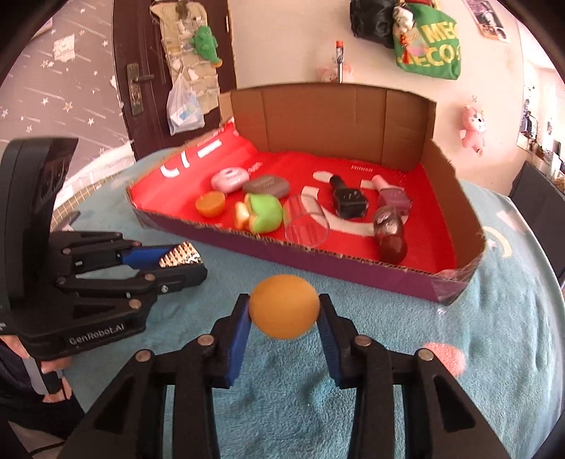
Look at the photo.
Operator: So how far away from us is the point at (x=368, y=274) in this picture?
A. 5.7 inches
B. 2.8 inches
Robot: A
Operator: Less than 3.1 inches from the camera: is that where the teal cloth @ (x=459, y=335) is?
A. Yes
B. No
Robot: B
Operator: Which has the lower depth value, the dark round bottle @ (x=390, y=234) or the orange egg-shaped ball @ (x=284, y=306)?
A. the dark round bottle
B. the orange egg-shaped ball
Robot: B
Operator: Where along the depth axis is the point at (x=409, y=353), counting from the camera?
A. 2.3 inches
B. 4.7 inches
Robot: B
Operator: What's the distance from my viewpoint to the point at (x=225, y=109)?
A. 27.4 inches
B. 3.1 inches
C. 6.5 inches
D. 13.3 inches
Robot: D
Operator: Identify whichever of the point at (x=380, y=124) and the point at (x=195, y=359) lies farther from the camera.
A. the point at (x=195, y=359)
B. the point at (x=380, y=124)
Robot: B
